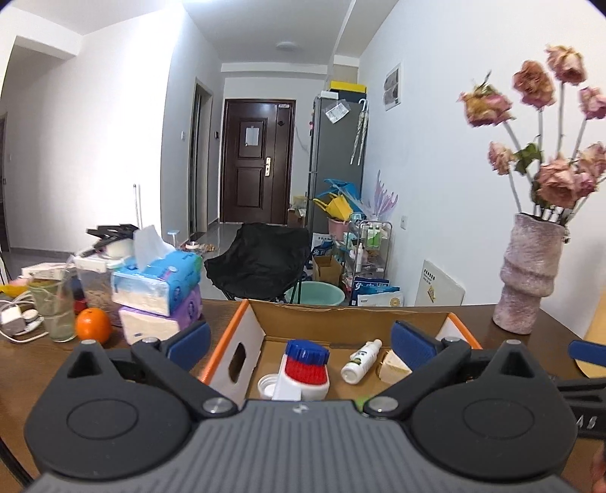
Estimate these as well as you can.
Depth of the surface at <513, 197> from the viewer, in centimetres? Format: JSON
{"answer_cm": 78.9}
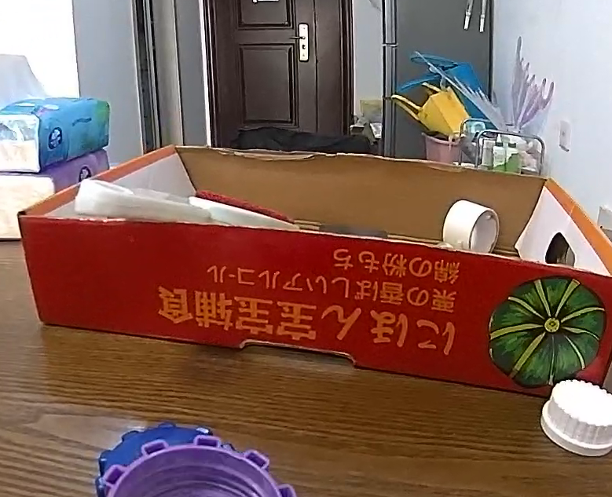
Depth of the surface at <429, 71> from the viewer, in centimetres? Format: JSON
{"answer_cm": 277.8}
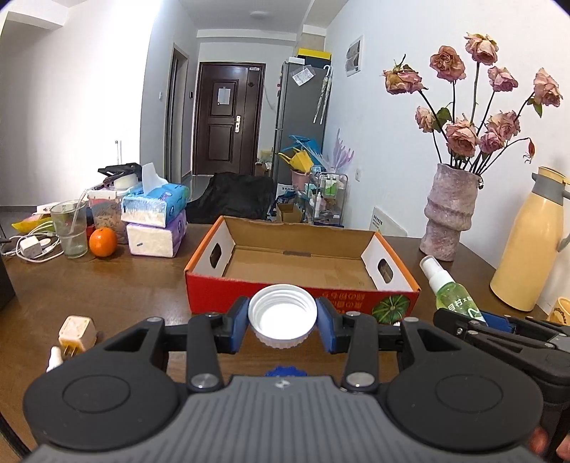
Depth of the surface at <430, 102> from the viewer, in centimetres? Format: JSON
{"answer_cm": 99.9}
